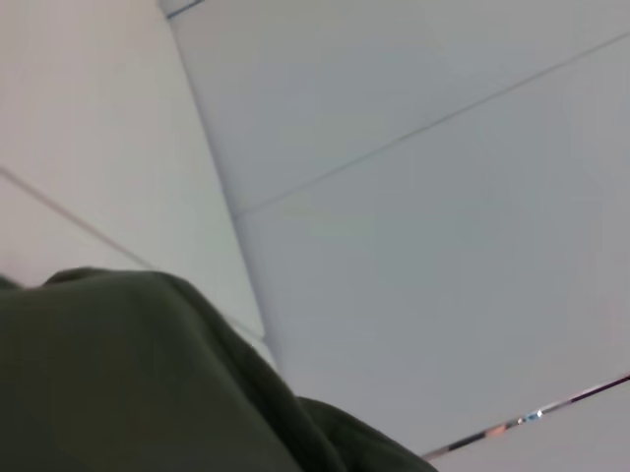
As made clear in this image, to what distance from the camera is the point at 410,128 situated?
78.7cm

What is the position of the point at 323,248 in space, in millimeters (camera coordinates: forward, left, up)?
(766, -20, -11)

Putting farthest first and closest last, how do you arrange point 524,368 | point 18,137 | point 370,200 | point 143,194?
point 370,200, point 524,368, point 143,194, point 18,137

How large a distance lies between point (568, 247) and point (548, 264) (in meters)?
0.03

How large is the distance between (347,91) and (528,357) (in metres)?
0.42

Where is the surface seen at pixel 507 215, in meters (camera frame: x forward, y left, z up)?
(0.714, -0.236, 0.028)

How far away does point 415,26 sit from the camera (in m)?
0.84

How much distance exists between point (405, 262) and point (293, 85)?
313 millimetres

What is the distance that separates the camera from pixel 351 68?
2.759 ft

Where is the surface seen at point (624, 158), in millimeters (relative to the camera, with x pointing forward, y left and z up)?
(701, -366, 94)

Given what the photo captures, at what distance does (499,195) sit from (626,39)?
10.16 inches

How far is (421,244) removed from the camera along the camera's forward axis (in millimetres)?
730

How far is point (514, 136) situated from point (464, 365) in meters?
0.29

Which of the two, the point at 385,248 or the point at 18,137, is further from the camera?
the point at 385,248

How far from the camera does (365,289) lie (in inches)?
28.80

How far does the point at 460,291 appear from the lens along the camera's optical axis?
2.293ft

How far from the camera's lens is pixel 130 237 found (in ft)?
1.53

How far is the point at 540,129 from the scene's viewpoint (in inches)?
29.12

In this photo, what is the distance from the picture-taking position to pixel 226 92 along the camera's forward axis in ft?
2.91

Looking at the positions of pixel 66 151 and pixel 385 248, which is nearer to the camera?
pixel 66 151

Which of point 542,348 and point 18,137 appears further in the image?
point 542,348

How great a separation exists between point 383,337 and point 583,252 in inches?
9.59

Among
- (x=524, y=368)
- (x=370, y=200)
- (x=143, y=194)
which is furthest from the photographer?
(x=370, y=200)
